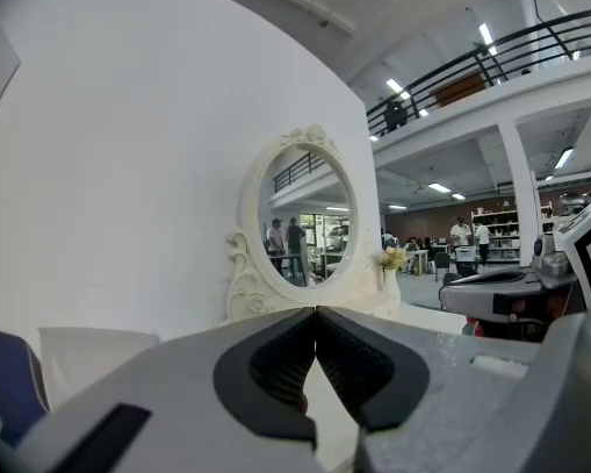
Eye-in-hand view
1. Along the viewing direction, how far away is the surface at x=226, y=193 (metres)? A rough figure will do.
Its depth is about 0.55 metres.
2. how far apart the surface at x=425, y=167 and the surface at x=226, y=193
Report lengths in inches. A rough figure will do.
The distance is about 180 inches.
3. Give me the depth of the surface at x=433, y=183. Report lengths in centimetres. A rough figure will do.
393 centimetres, roughly.
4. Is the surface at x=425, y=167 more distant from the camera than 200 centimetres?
Yes.
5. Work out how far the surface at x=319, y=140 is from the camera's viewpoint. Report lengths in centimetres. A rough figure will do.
Roughly 66 centimetres.
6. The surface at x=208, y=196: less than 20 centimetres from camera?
No.
